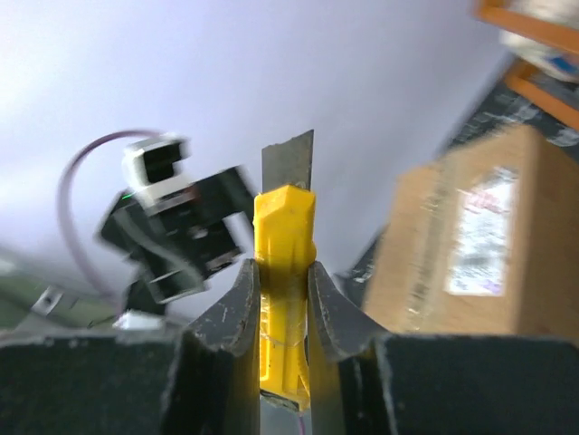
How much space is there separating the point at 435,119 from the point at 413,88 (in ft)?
0.284

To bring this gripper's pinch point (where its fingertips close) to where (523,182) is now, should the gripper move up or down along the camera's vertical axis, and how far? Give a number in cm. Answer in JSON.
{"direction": "up", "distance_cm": 5.4}

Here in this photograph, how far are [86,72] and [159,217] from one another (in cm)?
45.7

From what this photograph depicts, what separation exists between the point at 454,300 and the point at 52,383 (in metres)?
0.338

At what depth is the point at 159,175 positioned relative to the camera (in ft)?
1.241

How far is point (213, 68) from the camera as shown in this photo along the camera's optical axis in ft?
2.203

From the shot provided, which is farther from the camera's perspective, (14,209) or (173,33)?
(14,209)

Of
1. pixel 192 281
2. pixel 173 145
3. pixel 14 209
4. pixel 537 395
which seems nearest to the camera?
pixel 537 395

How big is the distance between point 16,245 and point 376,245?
0.800 metres

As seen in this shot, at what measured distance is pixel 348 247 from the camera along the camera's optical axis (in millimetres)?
882

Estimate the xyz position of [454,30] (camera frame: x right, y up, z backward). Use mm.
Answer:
(319, 376, -692)

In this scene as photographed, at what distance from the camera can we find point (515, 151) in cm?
33.4

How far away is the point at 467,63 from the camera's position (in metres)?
0.721

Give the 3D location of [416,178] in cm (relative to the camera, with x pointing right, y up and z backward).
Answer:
(15.7, 5.5, -45.0)

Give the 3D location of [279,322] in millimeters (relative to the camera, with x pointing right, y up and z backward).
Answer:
(-5, -38, -134)

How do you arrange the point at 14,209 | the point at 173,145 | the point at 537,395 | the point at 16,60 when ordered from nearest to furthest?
the point at 537,395 → the point at 173,145 → the point at 16,60 → the point at 14,209

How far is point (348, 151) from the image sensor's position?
77.5 centimetres

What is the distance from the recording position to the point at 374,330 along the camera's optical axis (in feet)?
0.251

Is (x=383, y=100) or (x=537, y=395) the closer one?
(x=537, y=395)

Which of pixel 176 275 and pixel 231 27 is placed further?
pixel 231 27

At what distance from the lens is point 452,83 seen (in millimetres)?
736

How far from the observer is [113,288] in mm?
851

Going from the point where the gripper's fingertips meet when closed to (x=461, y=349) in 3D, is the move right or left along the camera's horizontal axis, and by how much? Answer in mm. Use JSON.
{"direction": "right", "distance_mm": 18}

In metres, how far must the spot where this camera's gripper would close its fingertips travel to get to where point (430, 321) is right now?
0.237

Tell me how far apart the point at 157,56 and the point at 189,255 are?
0.461 metres

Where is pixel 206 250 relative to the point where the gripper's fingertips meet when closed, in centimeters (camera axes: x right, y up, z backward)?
(-9.2, -1.2, -23.5)

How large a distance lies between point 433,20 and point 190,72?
48.0cm
